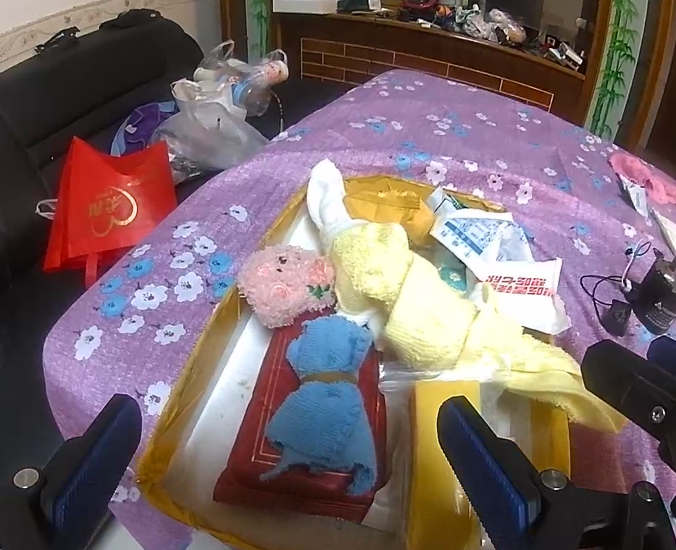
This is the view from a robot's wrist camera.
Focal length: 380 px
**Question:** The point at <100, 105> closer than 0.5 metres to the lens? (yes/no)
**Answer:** No.

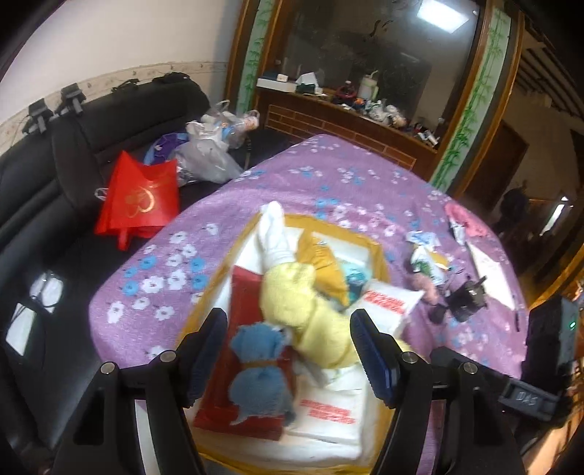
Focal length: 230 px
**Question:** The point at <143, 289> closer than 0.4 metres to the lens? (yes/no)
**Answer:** Yes.

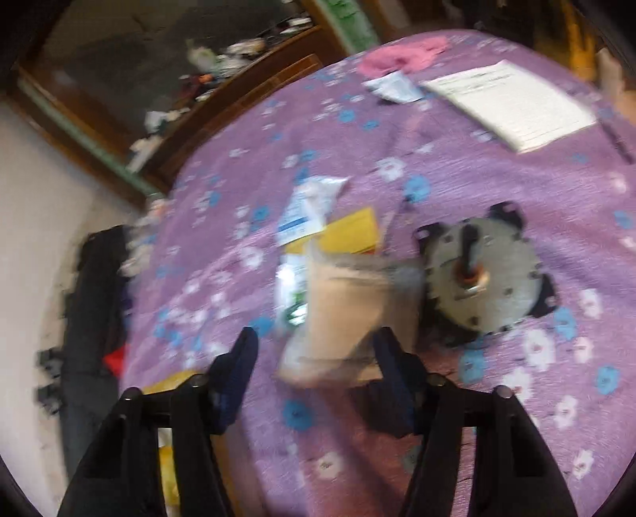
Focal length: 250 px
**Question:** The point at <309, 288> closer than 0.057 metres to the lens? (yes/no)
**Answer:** No.

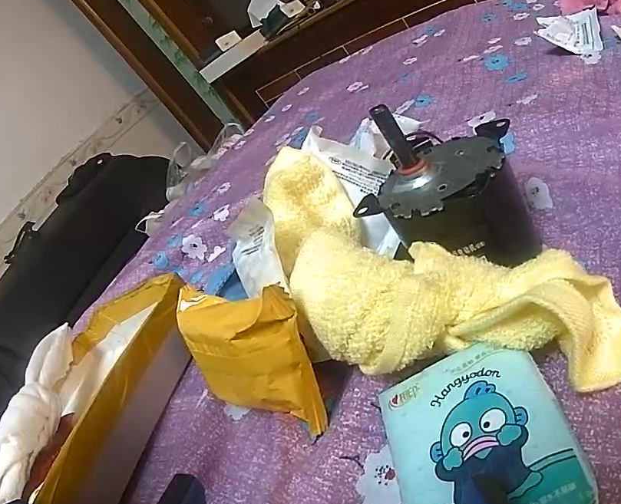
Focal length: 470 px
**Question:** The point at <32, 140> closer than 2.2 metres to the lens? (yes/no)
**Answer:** Yes.

